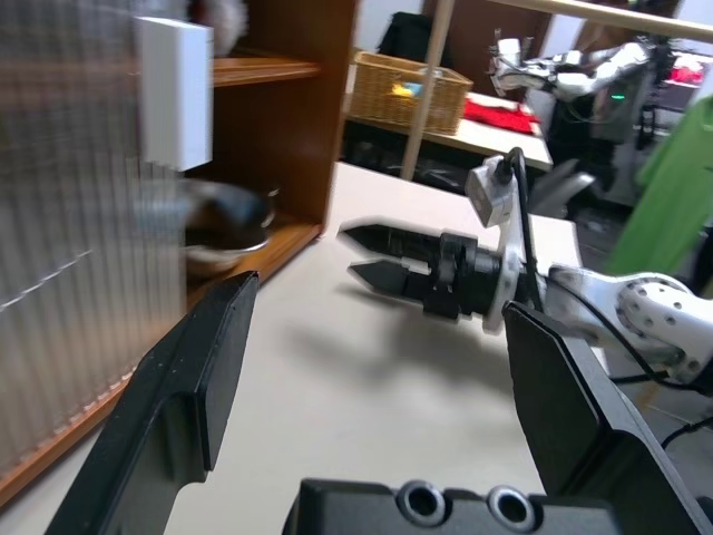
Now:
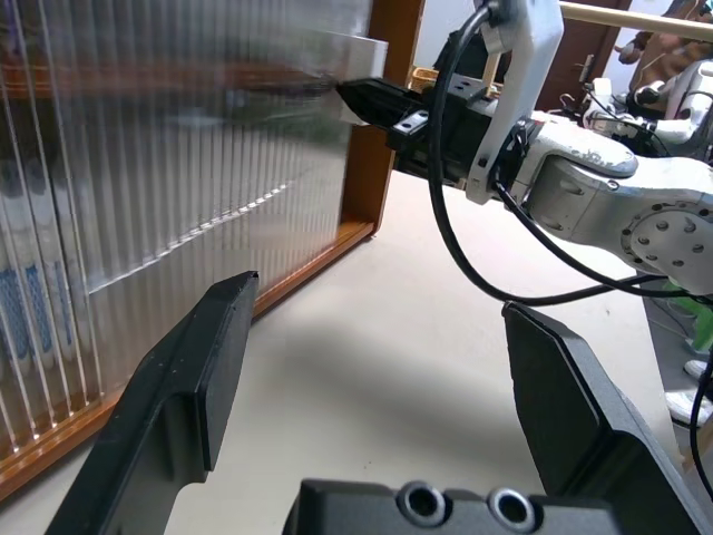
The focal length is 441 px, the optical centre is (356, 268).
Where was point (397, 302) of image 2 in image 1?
[347, 308]
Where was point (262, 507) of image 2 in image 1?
out of view
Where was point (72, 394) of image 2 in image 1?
out of view
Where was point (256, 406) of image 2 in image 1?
hidden
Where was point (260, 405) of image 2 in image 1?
hidden
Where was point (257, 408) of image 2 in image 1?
hidden
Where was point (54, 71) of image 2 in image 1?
out of view
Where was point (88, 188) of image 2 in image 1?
out of view
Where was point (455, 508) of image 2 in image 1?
on the gripper
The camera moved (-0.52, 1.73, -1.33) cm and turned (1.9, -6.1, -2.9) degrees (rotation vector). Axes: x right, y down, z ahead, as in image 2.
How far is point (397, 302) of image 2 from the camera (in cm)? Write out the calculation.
Same point in image 1: (347, 308)
Lens distortion: small
With the camera's turn undone = (347, 308) rotated by (-1.9, 6.1, 2.9) degrees = (392, 324)
Parallax in y = 324 - 302 = 22 px
Pixels from centre = 324 - 268 = 56 px
Depth = (focal length * move down - pixels from centre * move ahead) / parallax = (441 * 1.73 - 56 * (-1.33)) / 22 = (762.93 - (-74.48)) / 22 = 837.41 / 22 = 38.1 cm
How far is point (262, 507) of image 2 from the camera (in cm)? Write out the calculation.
Same point in image 1: out of view, so can't triangulate
Depth ~ 20.6 cm
